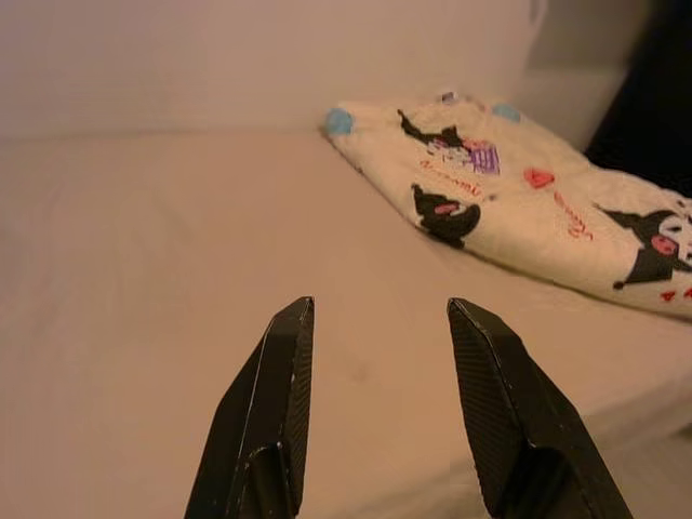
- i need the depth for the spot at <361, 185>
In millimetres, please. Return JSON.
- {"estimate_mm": 914}
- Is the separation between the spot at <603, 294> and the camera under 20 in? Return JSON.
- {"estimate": false}
